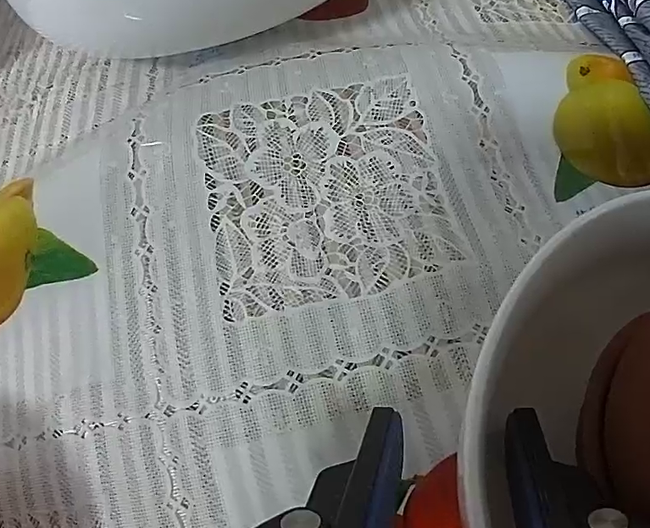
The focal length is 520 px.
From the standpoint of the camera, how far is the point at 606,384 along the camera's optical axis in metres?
0.088

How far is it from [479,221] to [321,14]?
12.4 centimetres

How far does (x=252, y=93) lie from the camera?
0.614 feet

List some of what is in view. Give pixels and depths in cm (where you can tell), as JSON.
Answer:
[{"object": "white bowl", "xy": [549, 314]}, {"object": "desk", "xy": [312, 178], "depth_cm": 17.2}, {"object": "big bowl", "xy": [193, 0], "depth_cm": 15.4}]

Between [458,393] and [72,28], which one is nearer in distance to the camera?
[458,393]

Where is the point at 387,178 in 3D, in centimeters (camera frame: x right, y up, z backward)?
(2.0, 2.8, -17.0)

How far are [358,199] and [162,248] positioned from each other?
66 mm

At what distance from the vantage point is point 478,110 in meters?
0.178

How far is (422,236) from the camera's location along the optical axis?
16.1cm

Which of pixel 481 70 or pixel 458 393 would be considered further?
pixel 481 70

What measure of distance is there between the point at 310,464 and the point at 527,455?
0.066m

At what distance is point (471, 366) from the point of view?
14.1cm

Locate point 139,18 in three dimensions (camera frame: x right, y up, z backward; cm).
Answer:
(-6.7, 8.2, -15.6)

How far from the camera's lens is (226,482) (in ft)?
0.434

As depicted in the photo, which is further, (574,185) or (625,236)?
(574,185)

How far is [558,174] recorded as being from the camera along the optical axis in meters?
0.170

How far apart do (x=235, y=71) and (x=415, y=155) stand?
8.0 centimetres

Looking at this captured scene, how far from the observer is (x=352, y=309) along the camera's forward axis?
152mm
